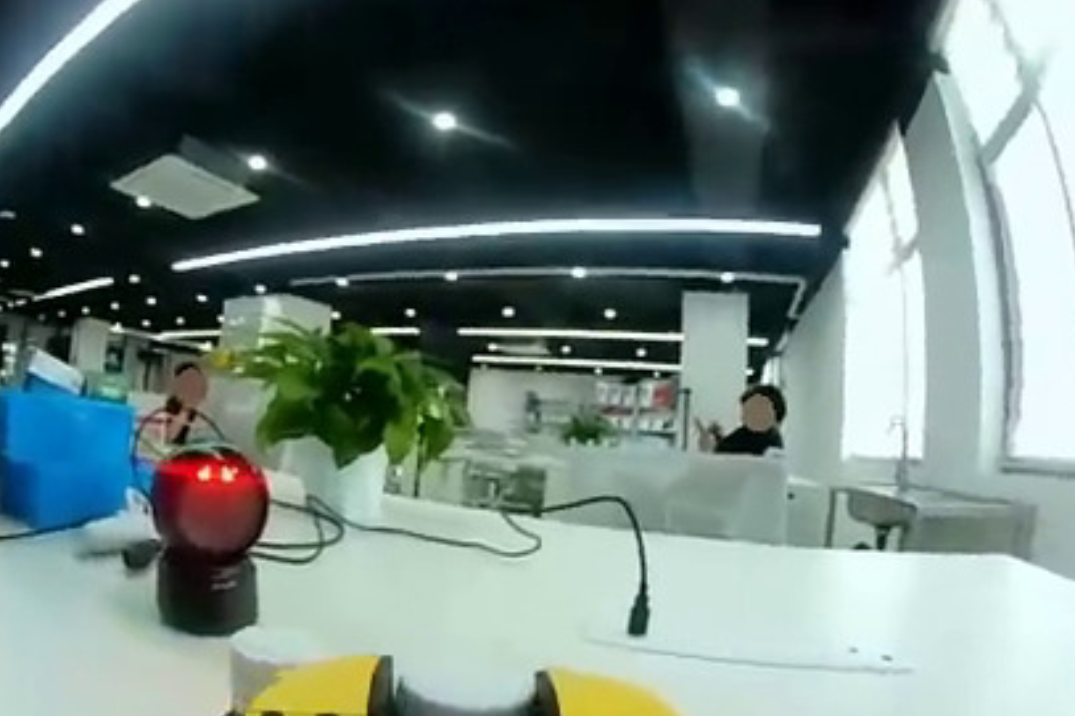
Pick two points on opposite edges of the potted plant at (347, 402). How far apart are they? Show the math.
Real size ≈ 27.3 cm
Endpoints: (280, 331), (402, 459)
Size in pixels = √((402 - 280)² + (459 - 331)²) = 177 px
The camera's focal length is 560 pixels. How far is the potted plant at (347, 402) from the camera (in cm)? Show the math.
Distance = focal length · real size / size in pixels = 560 · 27.3 / 177 = 86.4 cm
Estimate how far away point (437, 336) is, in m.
5.319
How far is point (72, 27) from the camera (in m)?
1.715
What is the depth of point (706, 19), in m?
2.098
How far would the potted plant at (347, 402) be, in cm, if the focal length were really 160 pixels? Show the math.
Distance = focal length · real size / size in pixels = 160 · 27.3 / 177 = 24.7 cm
